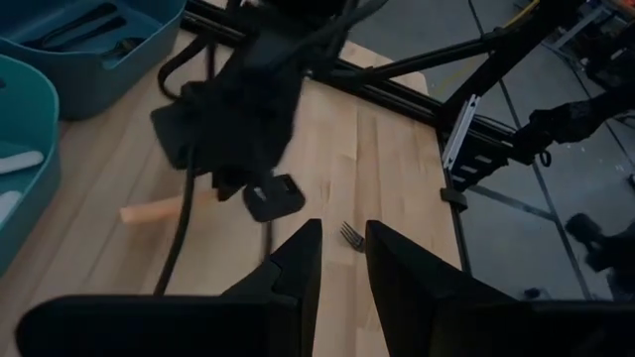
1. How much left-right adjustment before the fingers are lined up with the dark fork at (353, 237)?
right 3.9 centimeters
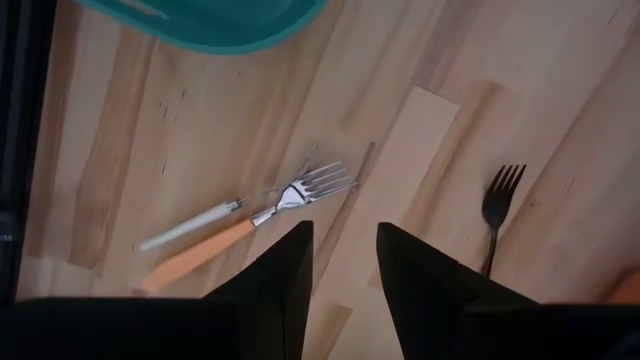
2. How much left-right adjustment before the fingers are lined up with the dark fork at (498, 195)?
right 13.9 centimeters
